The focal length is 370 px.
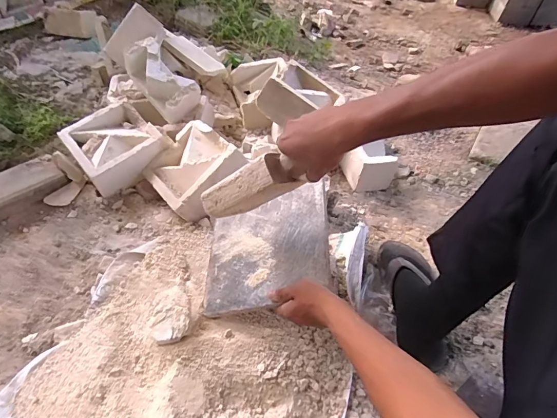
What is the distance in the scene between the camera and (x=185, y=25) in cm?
150.8

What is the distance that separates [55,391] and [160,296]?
225 millimetres

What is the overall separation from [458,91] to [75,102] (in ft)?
4.060

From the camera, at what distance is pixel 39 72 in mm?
1313

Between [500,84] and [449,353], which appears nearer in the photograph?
[500,84]

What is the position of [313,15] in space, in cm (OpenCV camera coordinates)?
(20.1, -111.5, 214.9)

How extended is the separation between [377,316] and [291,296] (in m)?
0.241

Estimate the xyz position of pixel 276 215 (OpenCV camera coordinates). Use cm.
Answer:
(-0.5, 1.3, 71.5)

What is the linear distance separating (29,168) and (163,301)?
0.542 metres

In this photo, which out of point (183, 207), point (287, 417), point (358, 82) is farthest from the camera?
point (358, 82)

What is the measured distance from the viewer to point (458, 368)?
0.689m

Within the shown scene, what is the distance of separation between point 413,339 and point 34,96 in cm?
134.5

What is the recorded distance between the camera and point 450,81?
35.8cm

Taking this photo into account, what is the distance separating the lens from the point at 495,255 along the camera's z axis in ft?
1.867

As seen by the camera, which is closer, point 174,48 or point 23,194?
point 23,194

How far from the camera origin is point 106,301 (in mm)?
703

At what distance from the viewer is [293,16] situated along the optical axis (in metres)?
2.156

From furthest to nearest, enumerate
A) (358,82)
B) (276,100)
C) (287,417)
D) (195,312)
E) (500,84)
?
(358,82) > (276,100) > (195,312) > (287,417) > (500,84)

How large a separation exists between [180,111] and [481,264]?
30.30 inches

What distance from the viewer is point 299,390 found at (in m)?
0.612

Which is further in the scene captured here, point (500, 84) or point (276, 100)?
point (276, 100)

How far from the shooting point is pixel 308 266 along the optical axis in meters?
0.618

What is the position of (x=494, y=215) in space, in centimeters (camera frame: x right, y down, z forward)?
(30.7, 0.9, 54.6)
